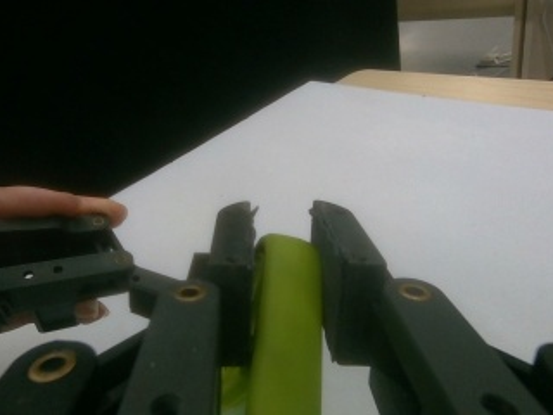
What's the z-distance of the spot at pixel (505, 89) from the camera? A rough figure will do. approximately 44 cm
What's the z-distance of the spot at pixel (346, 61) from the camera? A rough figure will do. approximately 131 cm
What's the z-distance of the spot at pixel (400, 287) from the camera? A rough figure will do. approximately 7 cm
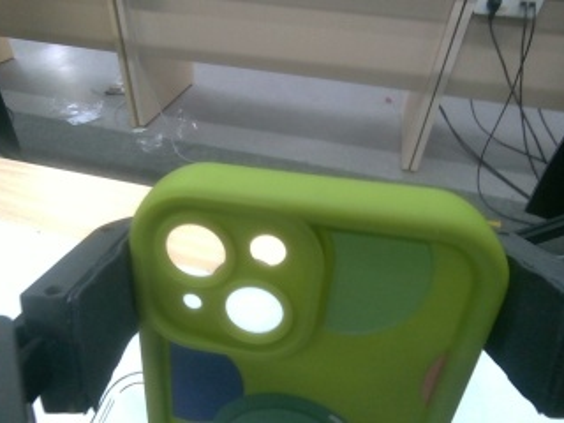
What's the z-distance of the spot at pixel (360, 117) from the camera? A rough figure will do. approximately 195 cm
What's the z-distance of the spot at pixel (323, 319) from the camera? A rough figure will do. approximately 8 cm
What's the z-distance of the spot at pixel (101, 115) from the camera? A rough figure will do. approximately 176 cm
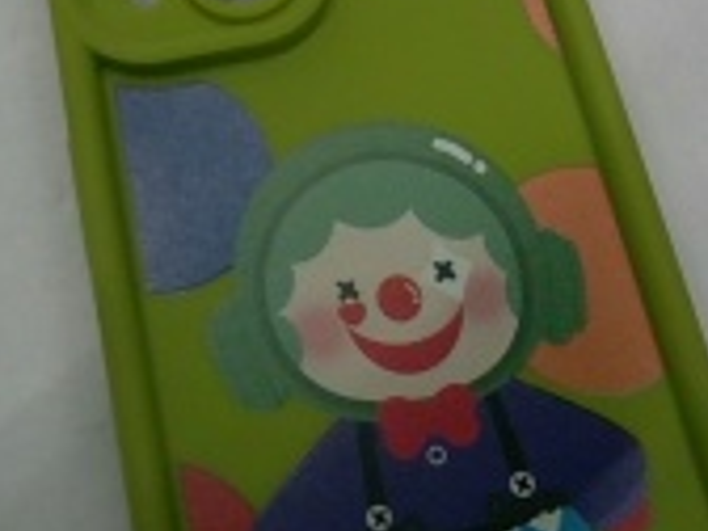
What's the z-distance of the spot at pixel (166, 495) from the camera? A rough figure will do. approximately 11 cm
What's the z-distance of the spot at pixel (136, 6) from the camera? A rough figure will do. approximately 13 cm
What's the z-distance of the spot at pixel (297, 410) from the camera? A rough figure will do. approximately 12 cm
